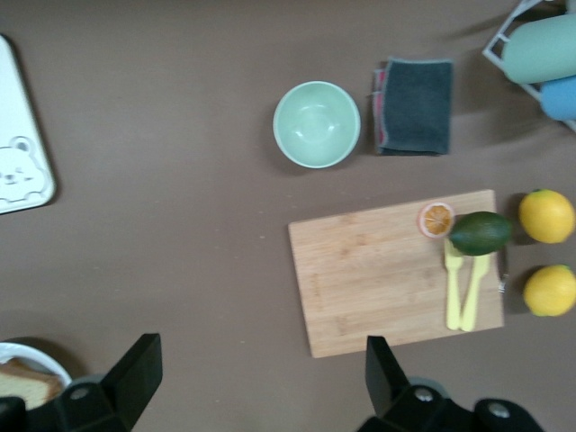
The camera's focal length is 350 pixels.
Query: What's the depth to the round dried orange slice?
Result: 546 millimetres
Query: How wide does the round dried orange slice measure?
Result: 57 millimetres
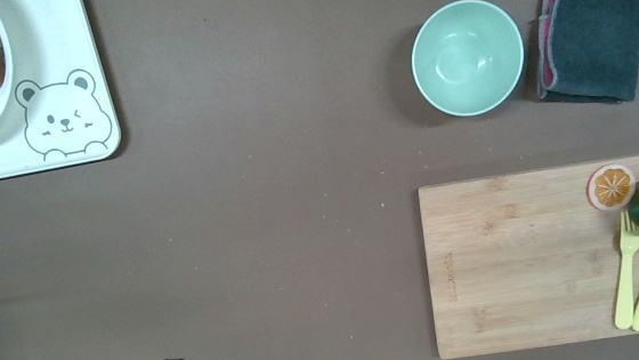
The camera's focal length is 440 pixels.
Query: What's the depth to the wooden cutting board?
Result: 560 millimetres
